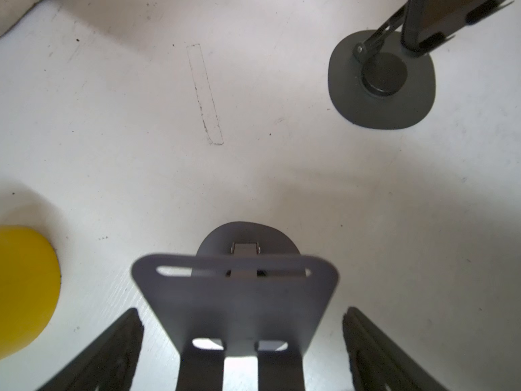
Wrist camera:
Teleop question: on the wrist feed, do I drive up or down to aim at the phone stand at pixel (x=381, y=78)?
Answer: Up
You're looking through the wrist camera. How would you move to aim straight at the dark phone?
Answer: 10.0 centimetres to the right, 11.2 centimetres up
Quick one: depth of the dark phone?
Answer: Roughly 11.4 centimetres
Does reaching the phone stand at pixel (x=381, y=78) mean moving the hand left or right?
Answer: Right
How far forward until the jaws are level with the phone stand at pixel (x=381, y=78)?
Answer: Roughly 13.4 centimetres
